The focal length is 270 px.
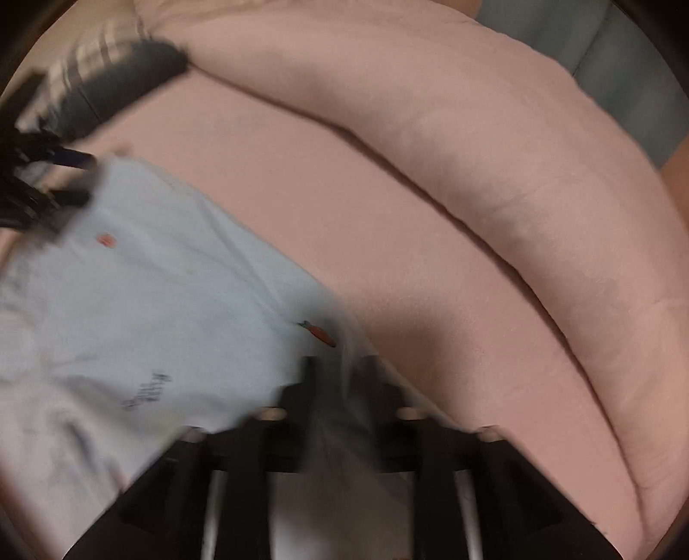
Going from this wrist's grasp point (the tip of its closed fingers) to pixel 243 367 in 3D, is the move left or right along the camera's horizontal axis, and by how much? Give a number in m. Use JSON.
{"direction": "left", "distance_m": 0.048}

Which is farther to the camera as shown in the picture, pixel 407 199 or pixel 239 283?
pixel 407 199

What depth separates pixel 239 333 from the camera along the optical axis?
0.12 m

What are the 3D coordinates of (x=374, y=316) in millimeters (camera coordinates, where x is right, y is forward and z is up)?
(15, 129, -12)

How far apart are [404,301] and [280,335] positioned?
63mm

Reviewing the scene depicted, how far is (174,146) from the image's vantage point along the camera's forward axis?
0.529 ft

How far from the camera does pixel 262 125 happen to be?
0.17m

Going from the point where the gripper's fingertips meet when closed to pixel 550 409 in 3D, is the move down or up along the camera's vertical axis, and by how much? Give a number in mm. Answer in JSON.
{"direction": "down", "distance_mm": 35}

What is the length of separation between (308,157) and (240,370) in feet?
0.45

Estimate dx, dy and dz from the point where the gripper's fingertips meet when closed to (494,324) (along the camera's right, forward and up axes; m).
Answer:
(0.083, 0.000, 0.019)

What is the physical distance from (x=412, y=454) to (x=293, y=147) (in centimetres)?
18.9

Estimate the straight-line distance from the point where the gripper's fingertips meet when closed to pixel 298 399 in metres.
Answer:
0.05

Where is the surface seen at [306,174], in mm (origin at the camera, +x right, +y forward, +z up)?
(-23, 156, 75)

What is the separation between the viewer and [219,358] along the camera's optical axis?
0.12 m

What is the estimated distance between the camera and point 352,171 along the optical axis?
0.16 metres

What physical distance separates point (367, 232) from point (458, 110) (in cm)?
9.8

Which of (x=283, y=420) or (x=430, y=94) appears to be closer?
(x=283, y=420)

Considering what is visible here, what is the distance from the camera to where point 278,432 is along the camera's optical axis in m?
0.07

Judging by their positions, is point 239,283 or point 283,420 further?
point 239,283

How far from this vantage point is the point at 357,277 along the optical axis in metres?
0.14

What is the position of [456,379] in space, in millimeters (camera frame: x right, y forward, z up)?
(57, 120, -44)

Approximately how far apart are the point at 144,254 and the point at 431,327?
0.548 feet

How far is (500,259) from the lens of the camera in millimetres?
147

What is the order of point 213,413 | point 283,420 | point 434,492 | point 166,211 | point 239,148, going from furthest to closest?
point 239,148 > point 166,211 > point 213,413 > point 283,420 > point 434,492

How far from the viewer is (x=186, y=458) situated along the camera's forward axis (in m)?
0.05

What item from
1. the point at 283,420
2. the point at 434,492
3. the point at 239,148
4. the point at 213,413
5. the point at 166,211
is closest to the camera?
the point at 434,492
